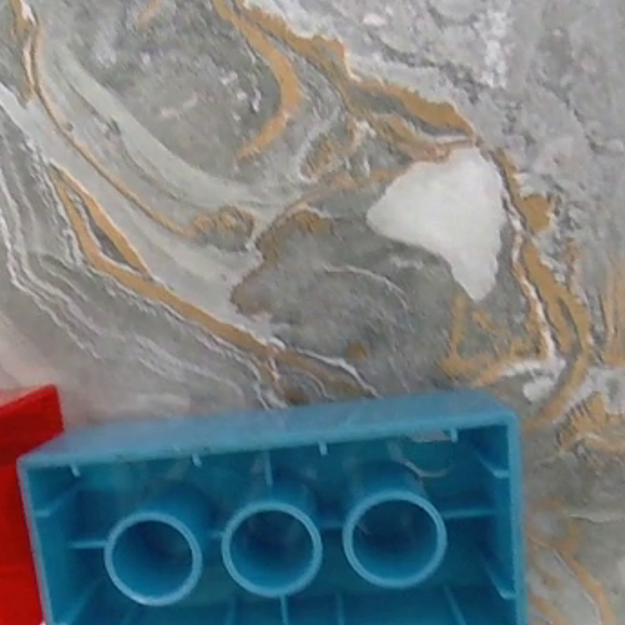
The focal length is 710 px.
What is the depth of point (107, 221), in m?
0.109
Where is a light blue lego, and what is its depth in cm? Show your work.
Location: (326, 531)
Edges: (37, 560), (518, 518)
Span in the image = √((518 − 37)² + (560 − 518)²) = 483 px
True span ≈ 6.2 cm
Distance = focal length × true span / span in the image = 710 × 6.2 / 483 = 9.1 cm
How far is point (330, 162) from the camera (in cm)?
10.5
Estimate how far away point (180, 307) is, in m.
0.111
